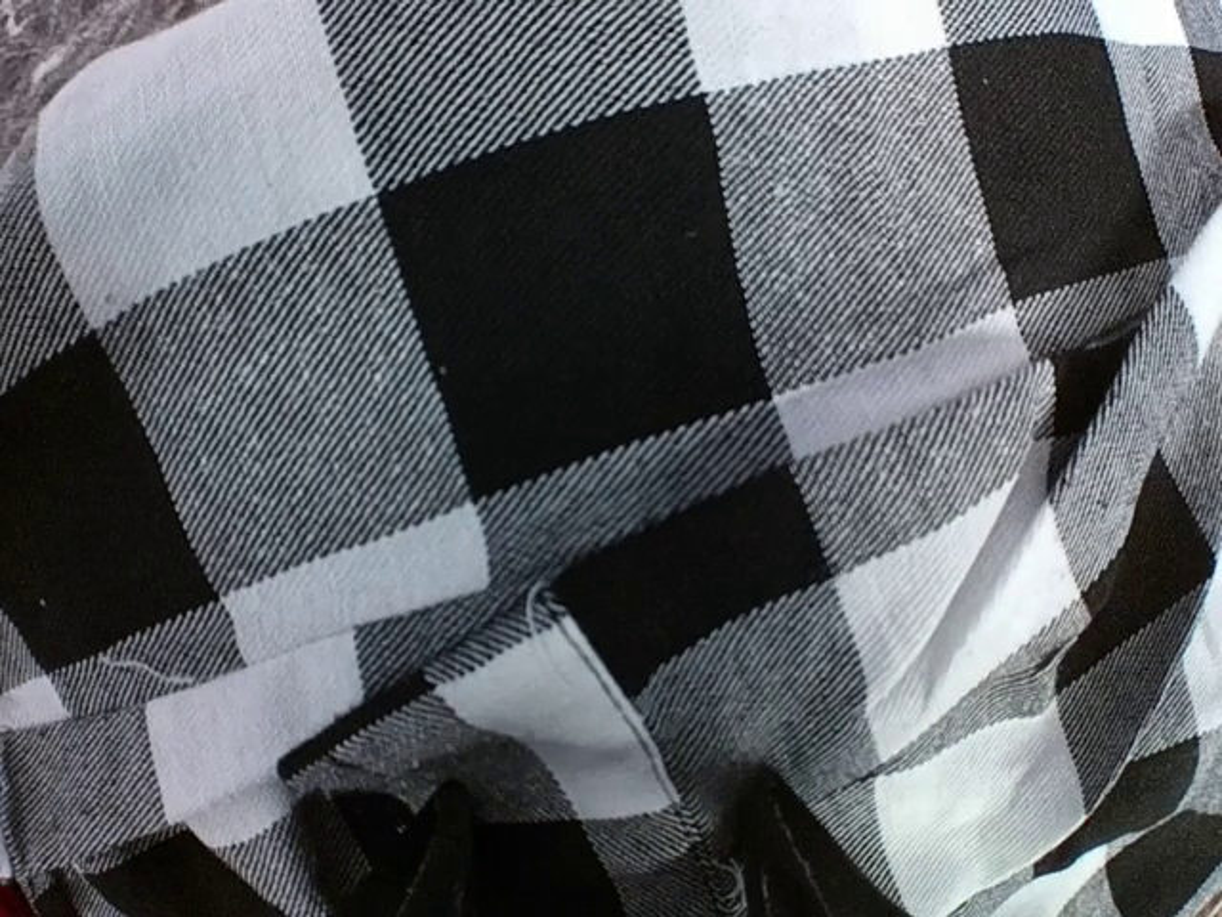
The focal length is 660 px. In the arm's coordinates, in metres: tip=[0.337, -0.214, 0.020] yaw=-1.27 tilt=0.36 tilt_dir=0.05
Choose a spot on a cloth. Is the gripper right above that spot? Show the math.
Cloth: pixel (579, 411)
Spot straight below the gripper: (610, 808)
Gap right in the image ≈ -0.003 m
Gap up in the image ≈ 0.061 m
Image right, in the arm's axes = (cos(yaw), sin(yaw)) = (cos(-1.27), sin(-1.27)) = (0.296, -0.955)
Image up, in the arm's axes = (-sin(yaw), cos(yaw)) = (0.955, 0.296)
Move = gap right * image right + gap up * image up = -0.003 * (0.296, -0.955) + 0.061 * (0.955, 0.296) = (0.057, 0.021) m
Target = tip + move = (0.337, -0.214) + (0.057, 0.021) = (0.394, -0.193) m
Distance to move = sqrt(0.057^2 + 0.021^2) = 0.061 m
Lined up (within 0.02 m)? 0.061 >= 0.02, so no
